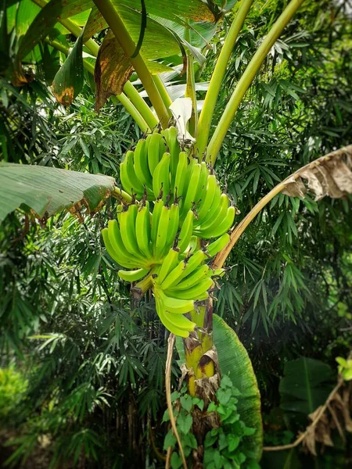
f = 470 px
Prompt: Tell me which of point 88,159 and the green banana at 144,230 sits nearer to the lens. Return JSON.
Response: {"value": "green banana at 144,230"}

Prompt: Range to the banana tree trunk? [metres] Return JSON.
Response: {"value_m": 1.5}

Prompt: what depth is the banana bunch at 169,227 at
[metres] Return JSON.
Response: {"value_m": 1.3}

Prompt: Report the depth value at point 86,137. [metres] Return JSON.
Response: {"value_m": 2.0}

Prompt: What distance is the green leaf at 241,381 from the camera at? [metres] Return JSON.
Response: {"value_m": 1.5}

